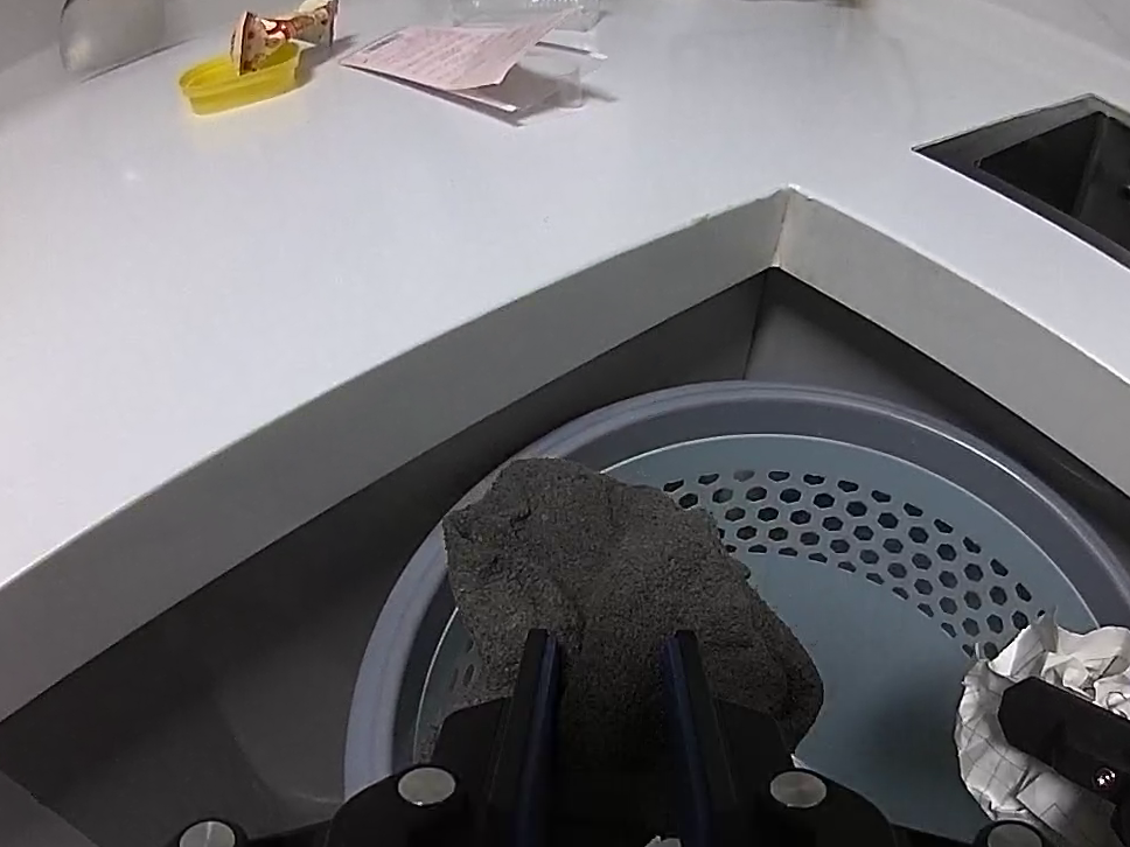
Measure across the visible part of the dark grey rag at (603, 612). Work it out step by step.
True span ~ 5.1 cm
Opposite edges: (471, 635), (752, 587)
Apparent span = sqrt((752 - 471)**2 + (635 - 587)**2) = 285 px
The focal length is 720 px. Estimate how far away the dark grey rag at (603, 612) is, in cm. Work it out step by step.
Depth = focal length * true span / apparent span = 720 * 5.1 / 285 = 12.9 cm
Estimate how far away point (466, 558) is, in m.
0.13
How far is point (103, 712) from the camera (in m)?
0.16
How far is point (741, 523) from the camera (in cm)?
30.2
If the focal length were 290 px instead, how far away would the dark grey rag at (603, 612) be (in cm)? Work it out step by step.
Depth = focal length * true span / apparent span = 290 * 5.1 / 285 = 5.2 cm
